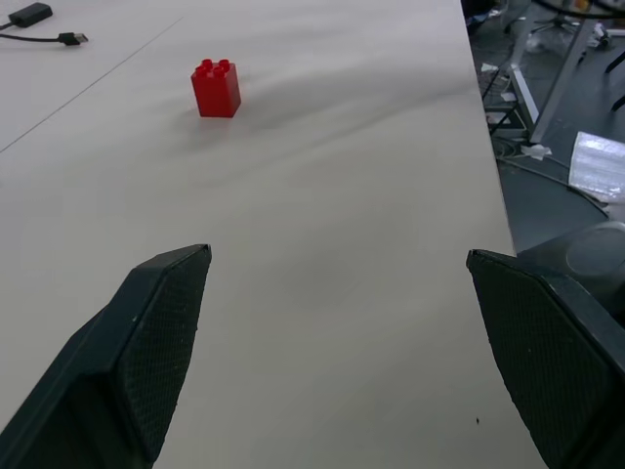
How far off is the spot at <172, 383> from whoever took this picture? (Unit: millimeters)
75 millimeters
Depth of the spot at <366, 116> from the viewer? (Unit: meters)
0.354 meters
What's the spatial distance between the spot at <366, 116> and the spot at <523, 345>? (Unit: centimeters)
30.8 centimeters
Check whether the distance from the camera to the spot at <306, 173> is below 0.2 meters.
no
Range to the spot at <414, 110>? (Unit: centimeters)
36.3 centimeters
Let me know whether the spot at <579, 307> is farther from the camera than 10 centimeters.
no
